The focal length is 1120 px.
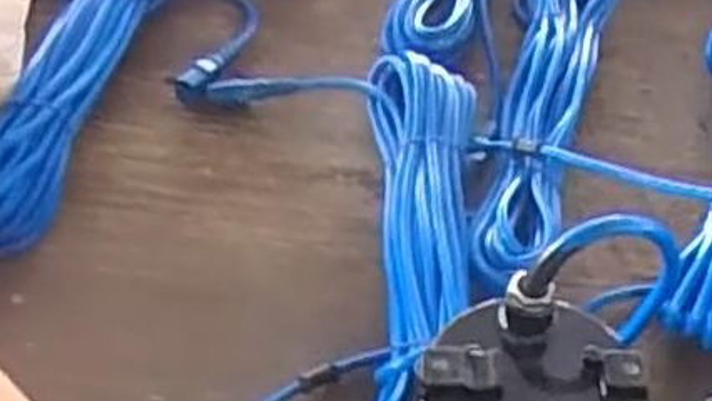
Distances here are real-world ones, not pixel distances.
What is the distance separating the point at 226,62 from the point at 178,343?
0.790 feet

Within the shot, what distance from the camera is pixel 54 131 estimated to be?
789 millimetres

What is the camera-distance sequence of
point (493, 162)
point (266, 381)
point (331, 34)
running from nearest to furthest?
point (266, 381)
point (493, 162)
point (331, 34)

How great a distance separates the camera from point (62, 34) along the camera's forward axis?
2.777 feet

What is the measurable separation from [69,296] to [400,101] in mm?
260

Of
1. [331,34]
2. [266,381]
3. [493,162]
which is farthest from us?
[331,34]

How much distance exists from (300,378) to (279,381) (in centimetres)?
1.4

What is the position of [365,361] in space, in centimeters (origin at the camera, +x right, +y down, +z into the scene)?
(0.6, 9.8, 68.8)

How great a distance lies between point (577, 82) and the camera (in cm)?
80.0

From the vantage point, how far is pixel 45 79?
78.9 cm

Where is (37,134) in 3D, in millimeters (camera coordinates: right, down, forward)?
(-212, -44, 782)

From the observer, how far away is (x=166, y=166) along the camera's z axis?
0.81 meters

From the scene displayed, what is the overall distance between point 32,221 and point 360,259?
21.3cm

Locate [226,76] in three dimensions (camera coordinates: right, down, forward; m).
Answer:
(-0.094, -0.091, 0.841)

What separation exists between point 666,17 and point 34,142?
0.50 metres

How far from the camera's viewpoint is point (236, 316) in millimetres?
730

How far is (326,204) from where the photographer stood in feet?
2.62

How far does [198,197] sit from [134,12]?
15.6cm

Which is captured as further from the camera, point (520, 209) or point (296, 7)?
point (296, 7)

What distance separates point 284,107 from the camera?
2.738 feet

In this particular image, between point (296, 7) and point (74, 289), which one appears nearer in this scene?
point (74, 289)

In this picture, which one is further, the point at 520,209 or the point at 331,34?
the point at 331,34

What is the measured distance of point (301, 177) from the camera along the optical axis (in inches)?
31.75
